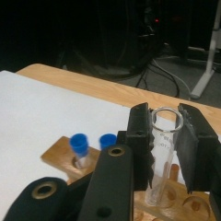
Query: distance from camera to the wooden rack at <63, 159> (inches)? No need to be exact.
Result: 9 inches.
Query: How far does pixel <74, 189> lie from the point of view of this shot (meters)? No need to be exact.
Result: I'd say 0.07 meters.
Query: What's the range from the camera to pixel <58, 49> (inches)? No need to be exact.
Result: Its depth is about 63 inches.
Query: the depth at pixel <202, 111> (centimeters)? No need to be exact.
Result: It's roughly 39 centimeters from the lens.
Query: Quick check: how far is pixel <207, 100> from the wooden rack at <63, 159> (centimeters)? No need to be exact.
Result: Roughly 135 centimeters in a straight line.
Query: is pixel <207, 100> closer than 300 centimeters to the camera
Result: Yes
